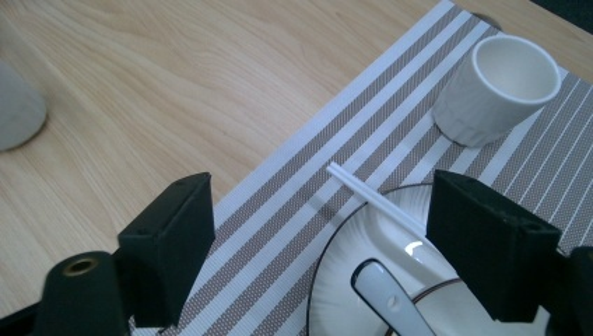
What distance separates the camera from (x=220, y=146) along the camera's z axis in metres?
0.252

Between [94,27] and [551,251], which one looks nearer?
[551,251]

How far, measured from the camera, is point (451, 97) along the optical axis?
0.792 ft

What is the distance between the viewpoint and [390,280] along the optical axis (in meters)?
0.131

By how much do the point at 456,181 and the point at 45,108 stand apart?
0.995 ft

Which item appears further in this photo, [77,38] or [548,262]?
[77,38]

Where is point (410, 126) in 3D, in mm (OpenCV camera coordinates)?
(103, -38, 271)

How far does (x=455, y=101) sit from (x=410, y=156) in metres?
0.055

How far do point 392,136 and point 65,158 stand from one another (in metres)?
0.269

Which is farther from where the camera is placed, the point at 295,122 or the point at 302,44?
the point at 302,44

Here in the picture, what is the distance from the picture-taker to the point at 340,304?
0.666ft

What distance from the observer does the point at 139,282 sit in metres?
0.064

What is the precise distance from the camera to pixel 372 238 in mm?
217

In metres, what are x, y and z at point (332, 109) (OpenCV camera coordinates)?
(0.033, -0.053, 0.273)

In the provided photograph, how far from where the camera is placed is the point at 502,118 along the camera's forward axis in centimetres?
22.0

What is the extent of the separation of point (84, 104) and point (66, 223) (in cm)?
10.5

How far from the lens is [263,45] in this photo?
11.75 inches

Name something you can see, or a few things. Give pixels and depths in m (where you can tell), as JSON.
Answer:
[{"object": "white cup", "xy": [499, 87]}, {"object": "plate", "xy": [334, 279], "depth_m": 0.203}, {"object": "spoon", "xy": [386, 296], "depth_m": 0.130}]
